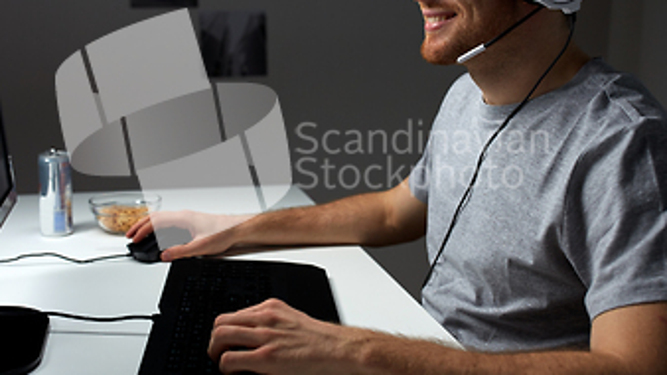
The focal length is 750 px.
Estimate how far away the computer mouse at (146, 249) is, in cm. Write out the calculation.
Edge pixels: (127, 248), (159, 248)
Physical size ≈ 5.6 cm
Size in pixels = 159 - 127 = 32 px
Distance from the camera = focal length · physical size / size in pixels = 750 · 5.6 / 32 = 131.2 cm
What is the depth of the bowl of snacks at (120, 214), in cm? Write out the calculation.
Edge pixels: (89, 205), (160, 202)
Physical size ≈ 14.3 cm
Size in pixels = √((160 - 89)² + (205 - 202)²) = 71 px
Distance from the camera = focal length · physical size / size in pixels = 750 · 14.3 / 71 = 151.1 cm
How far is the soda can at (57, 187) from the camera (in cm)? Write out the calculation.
Edge pixels: (53, 148), (57, 236)
Physical size ≈ 17.3 cm
Size in pixels = √((57 - 53)² + (236 - 148)²) = 88 px
Distance from the camera = focal length · physical size / size in pixels = 750 · 17.3 / 88 = 147.4 cm
